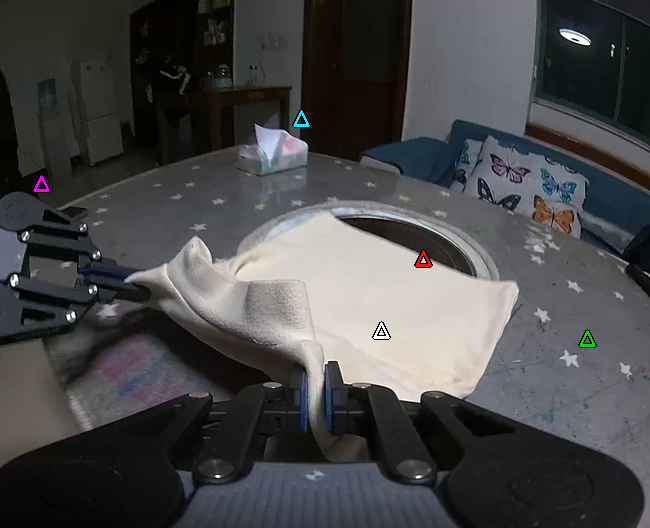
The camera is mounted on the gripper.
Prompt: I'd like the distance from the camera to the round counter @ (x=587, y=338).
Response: About 28.7 cm

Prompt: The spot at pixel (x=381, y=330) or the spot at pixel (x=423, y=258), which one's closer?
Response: The spot at pixel (x=381, y=330)

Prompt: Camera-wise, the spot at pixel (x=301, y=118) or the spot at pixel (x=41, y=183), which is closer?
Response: The spot at pixel (x=301, y=118)

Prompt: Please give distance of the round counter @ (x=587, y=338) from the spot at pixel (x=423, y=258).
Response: About 22.7 cm

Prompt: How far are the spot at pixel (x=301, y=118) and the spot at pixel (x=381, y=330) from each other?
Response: About 252.3 cm

